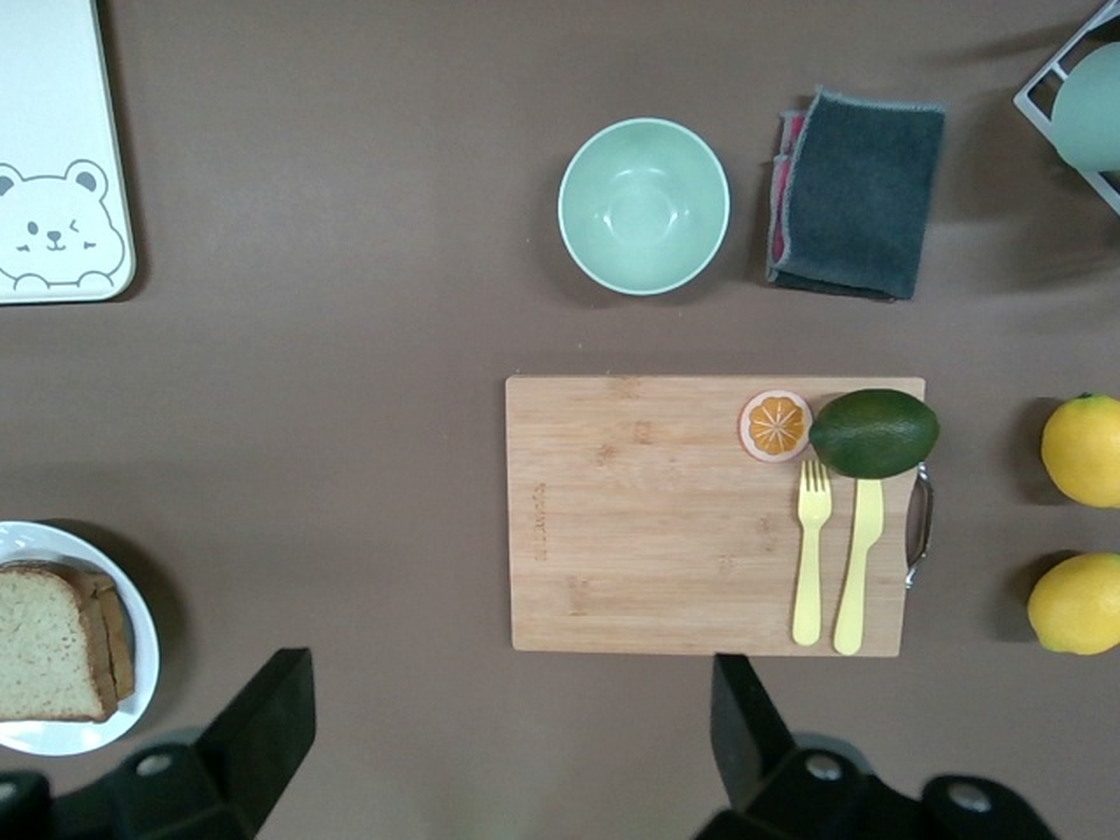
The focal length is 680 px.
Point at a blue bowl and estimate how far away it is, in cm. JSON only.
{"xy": [643, 188], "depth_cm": 51.6}
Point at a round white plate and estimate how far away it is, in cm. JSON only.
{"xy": [25, 541], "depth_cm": 58.3}
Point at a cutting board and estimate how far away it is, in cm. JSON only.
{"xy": [655, 538], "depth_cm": 56.6}
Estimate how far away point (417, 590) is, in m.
0.601
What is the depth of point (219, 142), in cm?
54.2
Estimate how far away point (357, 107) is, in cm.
53.0
